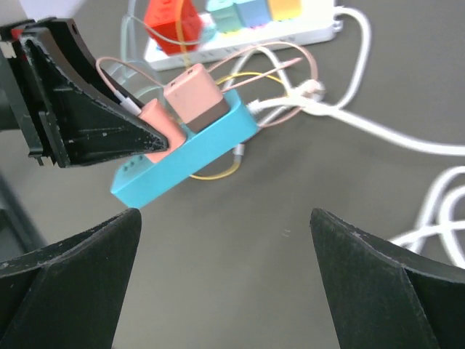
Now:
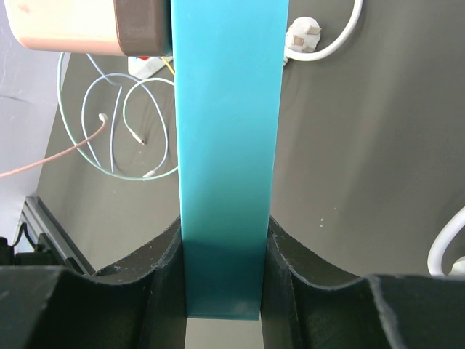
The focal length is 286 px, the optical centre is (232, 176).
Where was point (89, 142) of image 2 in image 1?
hidden
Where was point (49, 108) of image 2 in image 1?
hidden
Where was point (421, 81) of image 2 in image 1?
[379, 155]
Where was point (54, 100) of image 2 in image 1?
hidden
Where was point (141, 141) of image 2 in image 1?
hidden
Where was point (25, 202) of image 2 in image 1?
out of view
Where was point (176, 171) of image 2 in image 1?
hidden
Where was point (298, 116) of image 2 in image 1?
[289, 149]
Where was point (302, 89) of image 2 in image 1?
[297, 131]
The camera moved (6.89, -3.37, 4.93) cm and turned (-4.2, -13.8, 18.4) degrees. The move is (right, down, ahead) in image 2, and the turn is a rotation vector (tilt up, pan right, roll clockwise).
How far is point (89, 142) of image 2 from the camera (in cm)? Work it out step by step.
Match in image 1: hidden, so can't triangulate
Depth ~ 57.4 cm
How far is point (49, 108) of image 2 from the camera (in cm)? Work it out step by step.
Match in image 1: hidden, so can't triangulate
Depth ~ 78.0 cm
